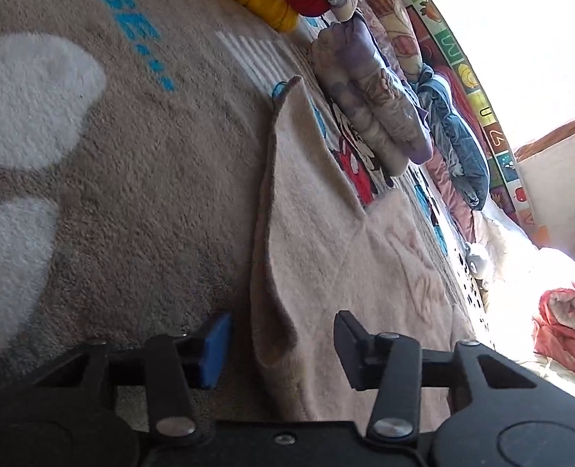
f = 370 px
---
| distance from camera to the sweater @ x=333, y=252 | 231 mm |
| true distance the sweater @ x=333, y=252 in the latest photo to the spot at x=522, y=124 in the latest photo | 1866 mm |
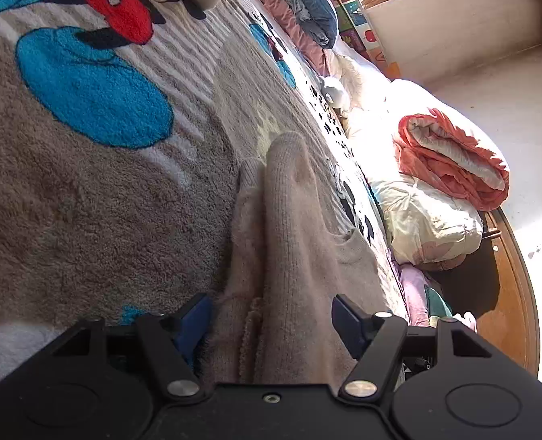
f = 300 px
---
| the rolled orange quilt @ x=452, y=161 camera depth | 925 mm |
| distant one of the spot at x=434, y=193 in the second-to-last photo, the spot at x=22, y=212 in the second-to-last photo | The spot at x=434, y=193 in the second-to-last photo |
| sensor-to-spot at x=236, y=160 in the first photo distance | 202 mm |
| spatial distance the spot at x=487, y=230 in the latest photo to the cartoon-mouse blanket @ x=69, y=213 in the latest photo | 1450 mm |
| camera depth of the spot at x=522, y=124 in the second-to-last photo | 1554 mm |
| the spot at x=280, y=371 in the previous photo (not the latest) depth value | 139 mm |
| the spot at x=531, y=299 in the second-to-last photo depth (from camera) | 1005 mm |
